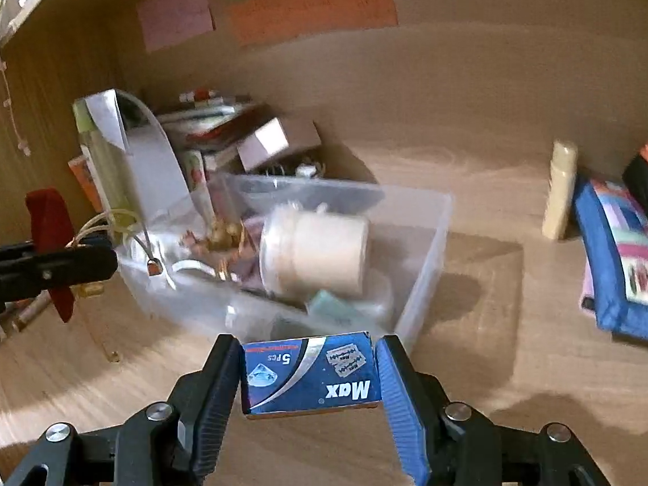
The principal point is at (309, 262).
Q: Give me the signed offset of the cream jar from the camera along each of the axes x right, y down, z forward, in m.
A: 0.006, -0.004, 0.223
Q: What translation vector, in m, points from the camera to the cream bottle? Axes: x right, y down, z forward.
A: 0.239, -0.066, 0.266
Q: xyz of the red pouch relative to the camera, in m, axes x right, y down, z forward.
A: -0.138, -0.021, 0.150
